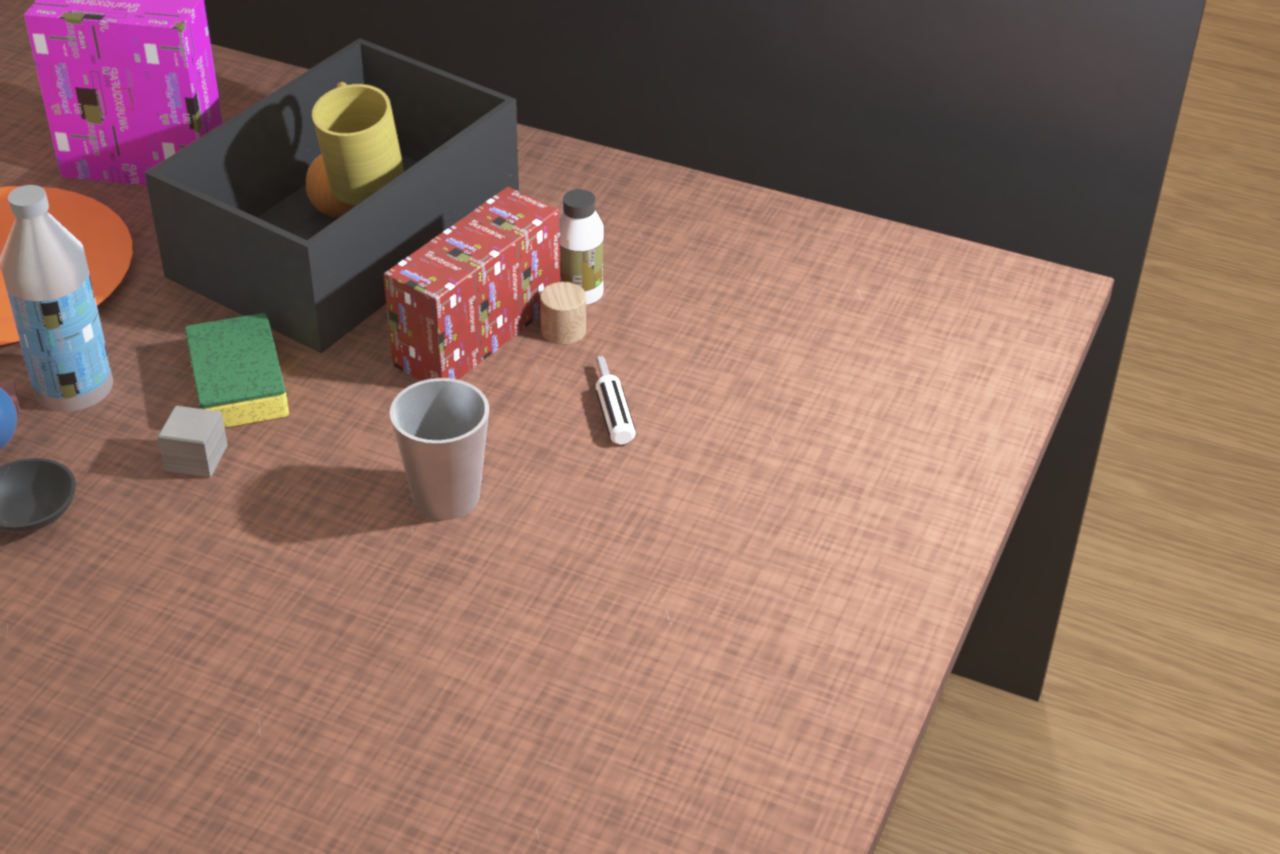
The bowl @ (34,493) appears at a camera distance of 5.1 ft.
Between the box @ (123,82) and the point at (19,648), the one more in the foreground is the point at (19,648).
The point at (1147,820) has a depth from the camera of 7.5 ft.
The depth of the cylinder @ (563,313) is 5.6 ft.
